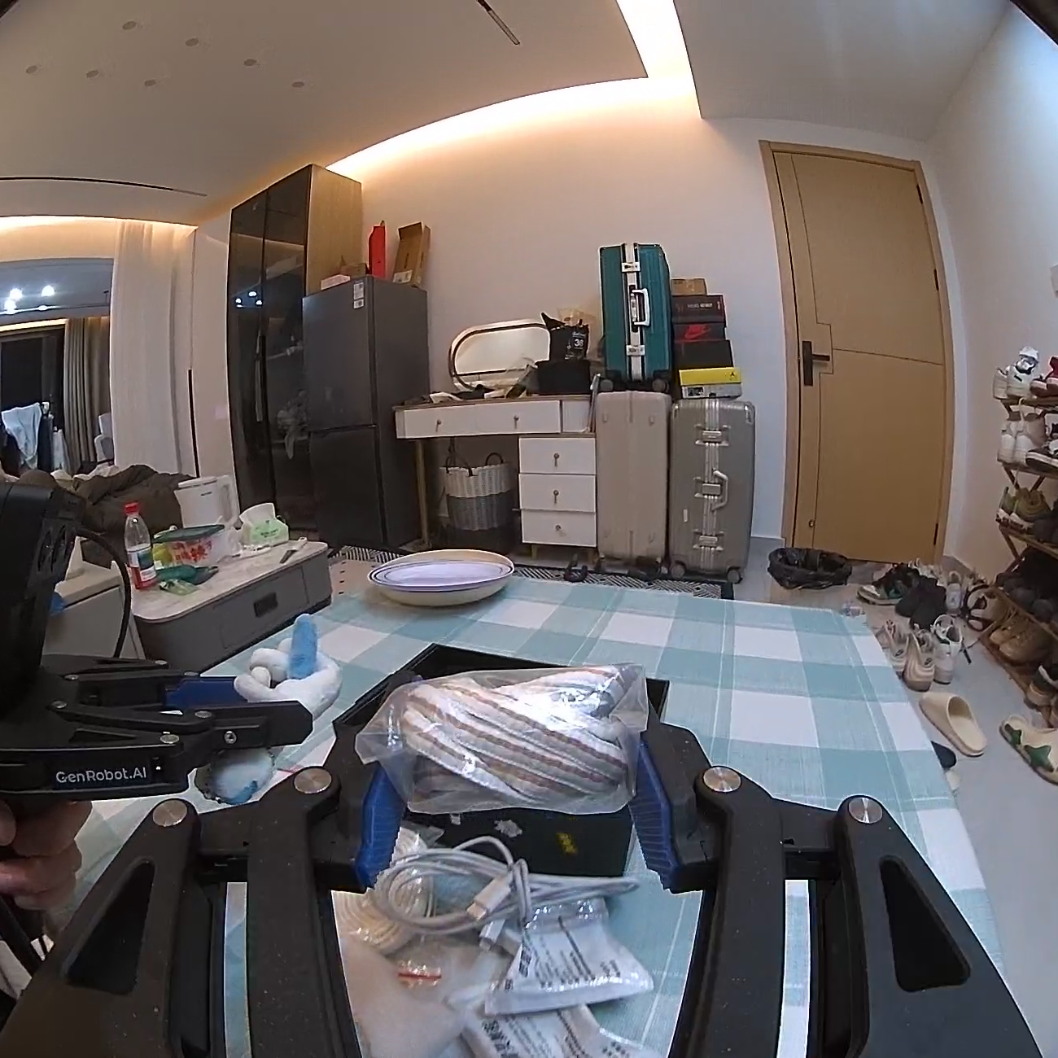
If this photo were flipped upside down, would the white dresser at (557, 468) appear above the white packet at (570, 960)?
A. yes
B. no
B. no
If a ripple spread out evenly in all directions from the camera, which object would it pass first, the white packet at (570, 960) or the white dresser?
A. the white dresser
B. the white packet
B. the white packet
